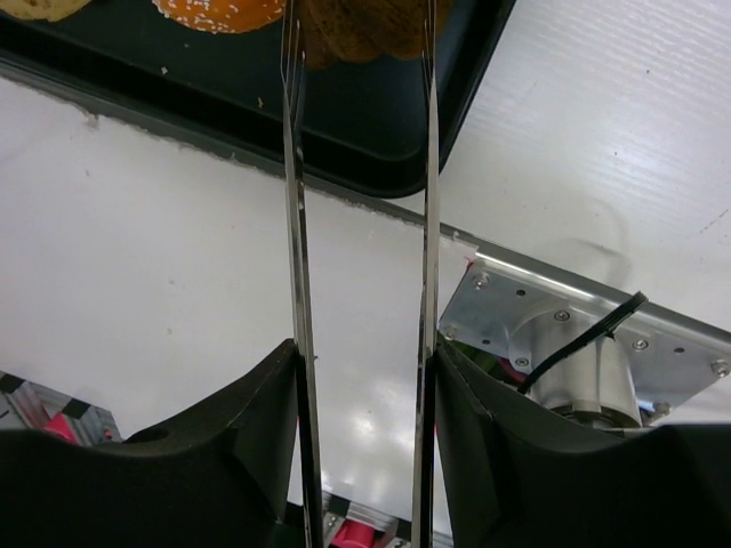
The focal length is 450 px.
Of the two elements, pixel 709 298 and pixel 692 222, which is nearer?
pixel 692 222

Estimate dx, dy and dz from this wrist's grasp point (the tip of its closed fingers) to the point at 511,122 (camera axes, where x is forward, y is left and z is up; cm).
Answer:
(10.0, -7.9, 10.9)

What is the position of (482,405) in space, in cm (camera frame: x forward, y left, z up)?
(8.8, -2.1, -2.5)

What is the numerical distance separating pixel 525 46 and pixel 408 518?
25.41 inches

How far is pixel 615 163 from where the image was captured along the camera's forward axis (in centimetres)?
24.9

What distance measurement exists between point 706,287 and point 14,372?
0.845 m

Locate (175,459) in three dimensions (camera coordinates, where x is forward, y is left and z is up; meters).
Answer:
(0.051, 0.023, -0.021)

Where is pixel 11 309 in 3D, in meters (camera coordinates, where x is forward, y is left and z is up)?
(0.531, 0.433, -0.036)

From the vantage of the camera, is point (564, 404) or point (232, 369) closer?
point (564, 404)

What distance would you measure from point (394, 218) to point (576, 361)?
0.152 metres

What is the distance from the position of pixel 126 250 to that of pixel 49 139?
0.105 meters

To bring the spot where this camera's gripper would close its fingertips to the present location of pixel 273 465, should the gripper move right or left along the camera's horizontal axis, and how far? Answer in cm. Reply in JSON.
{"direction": "left", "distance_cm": 2.0}

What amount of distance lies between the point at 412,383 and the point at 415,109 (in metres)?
0.258

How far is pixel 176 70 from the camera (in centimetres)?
27.9

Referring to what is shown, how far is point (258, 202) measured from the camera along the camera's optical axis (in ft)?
1.067

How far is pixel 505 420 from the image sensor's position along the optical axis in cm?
7.8

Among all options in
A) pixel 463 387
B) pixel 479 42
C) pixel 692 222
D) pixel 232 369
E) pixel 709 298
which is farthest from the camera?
pixel 232 369

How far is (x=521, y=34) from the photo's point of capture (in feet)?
0.716

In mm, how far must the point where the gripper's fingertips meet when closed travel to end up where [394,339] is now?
243

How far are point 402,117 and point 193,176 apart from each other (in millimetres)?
162

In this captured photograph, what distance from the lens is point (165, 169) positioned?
1.069 feet

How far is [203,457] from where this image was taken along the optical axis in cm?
6.0

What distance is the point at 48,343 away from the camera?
565 millimetres

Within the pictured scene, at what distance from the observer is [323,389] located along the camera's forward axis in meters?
0.472

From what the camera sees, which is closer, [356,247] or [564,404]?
[564,404]

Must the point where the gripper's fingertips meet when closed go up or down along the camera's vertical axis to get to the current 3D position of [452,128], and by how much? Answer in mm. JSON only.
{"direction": "up", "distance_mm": 102}

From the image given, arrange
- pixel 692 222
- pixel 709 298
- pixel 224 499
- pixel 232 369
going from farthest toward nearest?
pixel 232 369 → pixel 709 298 → pixel 692 222 → pixel 224 499
